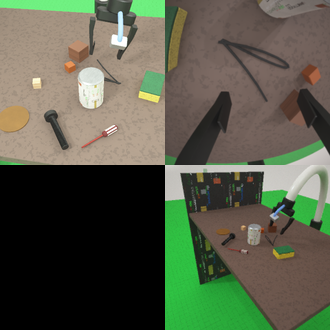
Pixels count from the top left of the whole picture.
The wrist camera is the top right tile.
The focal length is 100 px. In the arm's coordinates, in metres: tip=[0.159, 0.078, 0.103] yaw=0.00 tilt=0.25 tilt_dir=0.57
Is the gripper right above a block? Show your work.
Block: at (293, 109)
Spot straight below the gripper: (254, 77)
Error right in the image ~ 0.069 m
Error up in the image ~ -0.062 m
Image right, in the arm's axes = (cos(yaw), sin(yaw)) = (cos(0.00), sin(0.00)) = (1.000, 0.000)
Image up, in the arm's axes = (-sin(yaw), cos(yaw)) = (0.000, 1.000)
Move = error right * image right + error up * image up = 0.069 * (1.000, 0.000) + (-0.062) * (0.000, 1.000) = (0.069, -0.062) m
New position = tip + move = (0.159, 0.078) + (0.069, -0.062) = (0.228, 0.016) m
Length of the move = sqrt(0.069**2 + (-0.062)**2) = 0.093 m
Lined up (within 0.02 m)? 0.093 >= 0.02, so no
